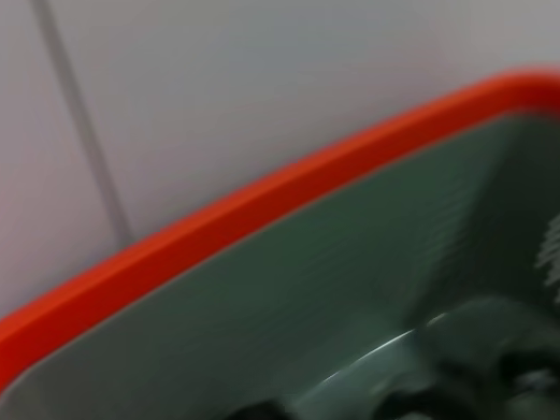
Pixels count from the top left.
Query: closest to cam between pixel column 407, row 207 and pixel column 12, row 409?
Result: Pixel column 12, row 409
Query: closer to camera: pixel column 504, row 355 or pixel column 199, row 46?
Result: Pixel column 199, row 46
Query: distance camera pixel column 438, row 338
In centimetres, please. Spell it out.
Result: Forty-five centimetres
